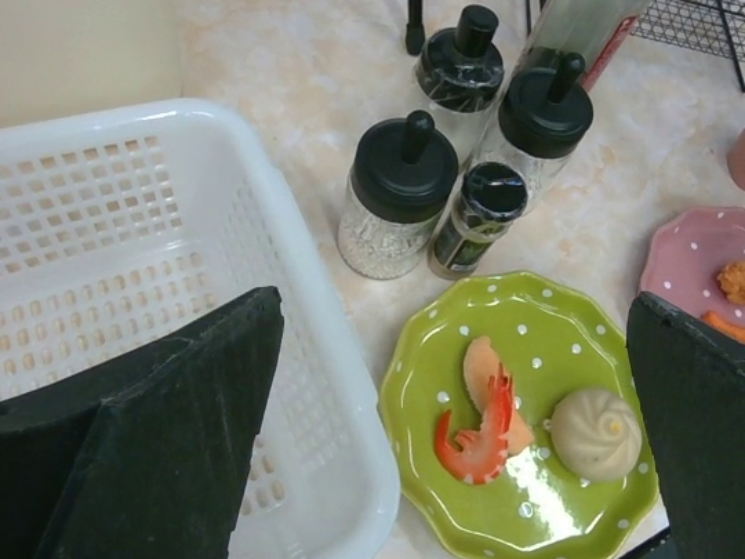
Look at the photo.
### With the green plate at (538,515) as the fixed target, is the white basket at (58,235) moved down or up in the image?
down

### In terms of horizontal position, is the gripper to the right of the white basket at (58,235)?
Yes.

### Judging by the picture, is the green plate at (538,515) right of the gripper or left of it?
right

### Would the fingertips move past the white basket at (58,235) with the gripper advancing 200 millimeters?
Yes.

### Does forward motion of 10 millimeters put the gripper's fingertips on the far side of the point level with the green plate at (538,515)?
No.

